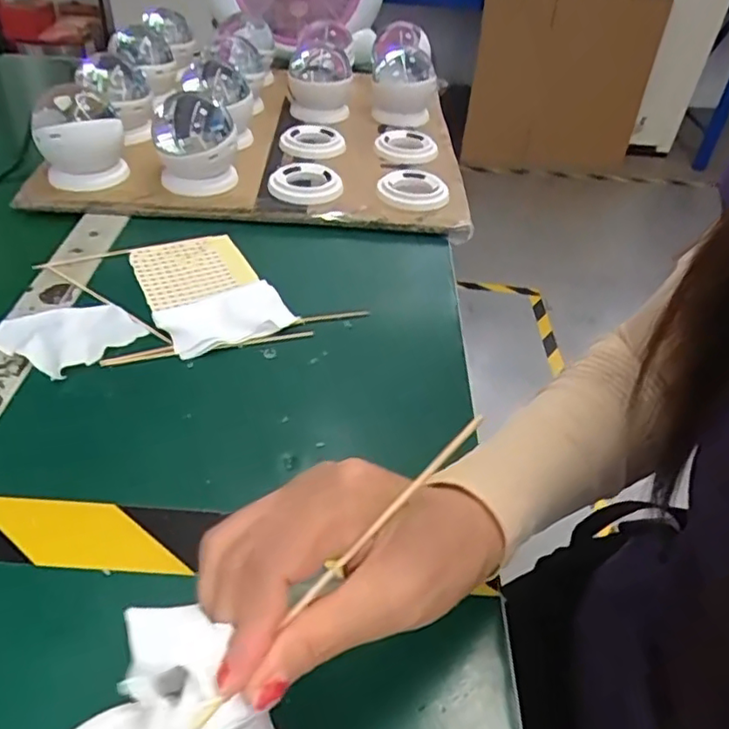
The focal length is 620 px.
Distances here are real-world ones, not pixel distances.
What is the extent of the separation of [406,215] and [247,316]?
21.4 centimetres

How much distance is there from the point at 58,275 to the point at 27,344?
104 millimetres

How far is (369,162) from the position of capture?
82.7 centimetres

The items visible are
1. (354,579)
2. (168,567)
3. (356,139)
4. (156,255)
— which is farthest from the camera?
(356,139)

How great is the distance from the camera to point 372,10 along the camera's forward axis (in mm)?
978

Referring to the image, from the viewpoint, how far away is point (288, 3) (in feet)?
3.337

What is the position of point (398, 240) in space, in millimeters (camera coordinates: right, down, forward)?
(33, -121, 601)

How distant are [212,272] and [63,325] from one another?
14.0 centimetres

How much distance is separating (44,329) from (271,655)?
328mm

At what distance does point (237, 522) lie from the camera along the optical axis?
226 millimetres

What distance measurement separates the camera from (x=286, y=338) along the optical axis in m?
0.458

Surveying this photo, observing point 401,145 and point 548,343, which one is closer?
point 401,145

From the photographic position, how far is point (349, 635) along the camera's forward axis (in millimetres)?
203

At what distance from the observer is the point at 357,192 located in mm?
826

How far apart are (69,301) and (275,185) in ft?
0.753

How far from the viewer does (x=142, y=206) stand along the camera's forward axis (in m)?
0.580

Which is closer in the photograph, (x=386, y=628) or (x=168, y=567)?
(x=386, y=628)

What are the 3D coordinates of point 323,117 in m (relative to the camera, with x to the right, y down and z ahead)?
(-0.052, -0.316, 0.792)

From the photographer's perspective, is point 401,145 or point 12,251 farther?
point 12,251

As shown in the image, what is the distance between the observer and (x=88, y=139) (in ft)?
1.947

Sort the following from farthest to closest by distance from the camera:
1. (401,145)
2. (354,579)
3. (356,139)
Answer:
(356,139), (401,145), (354,579)

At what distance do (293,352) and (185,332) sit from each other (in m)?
0.078

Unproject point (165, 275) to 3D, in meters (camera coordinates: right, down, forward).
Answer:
(-0.168, -0.074, 0.521)
